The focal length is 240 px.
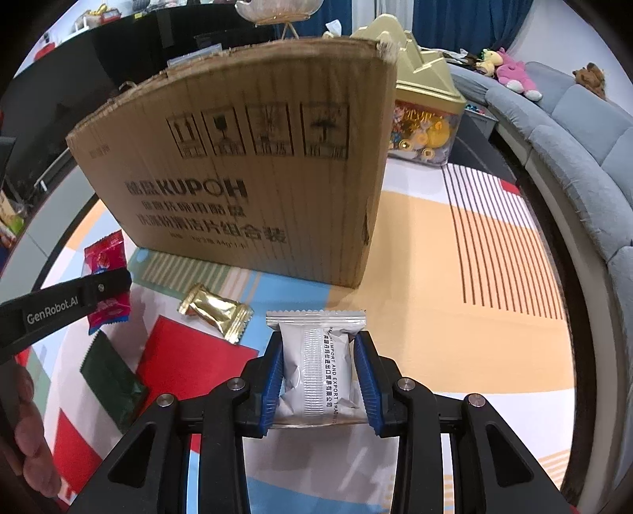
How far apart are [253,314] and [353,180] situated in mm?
120

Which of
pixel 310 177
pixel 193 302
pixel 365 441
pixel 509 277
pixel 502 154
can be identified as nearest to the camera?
pixel 310 177

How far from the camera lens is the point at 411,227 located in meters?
0.21

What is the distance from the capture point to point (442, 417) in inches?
2.52

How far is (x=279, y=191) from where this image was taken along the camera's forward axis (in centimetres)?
10.9

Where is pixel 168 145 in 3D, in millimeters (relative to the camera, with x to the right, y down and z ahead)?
(-76, -64, 92)

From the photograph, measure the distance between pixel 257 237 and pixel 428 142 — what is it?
24.4cm

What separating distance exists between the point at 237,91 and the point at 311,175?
0.155 ft

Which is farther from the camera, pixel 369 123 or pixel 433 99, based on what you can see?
pixel 433 99

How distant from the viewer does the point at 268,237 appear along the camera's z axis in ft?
0.47

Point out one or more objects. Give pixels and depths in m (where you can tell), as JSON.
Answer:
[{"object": "silver-grey snack packet", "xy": [316, 363], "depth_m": 0.105}, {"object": "grey sofa", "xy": [574, 133]}, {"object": "gold-wrapped candy", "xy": [215, 313], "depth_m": 0.159}, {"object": "box", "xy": [245, 182], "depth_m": 0.108}, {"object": "dark green packet", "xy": [112, 380]}]

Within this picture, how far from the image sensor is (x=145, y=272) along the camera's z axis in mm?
197

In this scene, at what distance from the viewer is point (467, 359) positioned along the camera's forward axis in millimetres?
144

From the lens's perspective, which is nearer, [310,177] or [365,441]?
[310,177]

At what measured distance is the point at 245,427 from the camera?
0.06 metres

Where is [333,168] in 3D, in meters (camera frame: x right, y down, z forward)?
(0.005, -0.042, 0.092)

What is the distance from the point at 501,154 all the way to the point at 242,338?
5.738ft

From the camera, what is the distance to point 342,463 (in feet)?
0.37
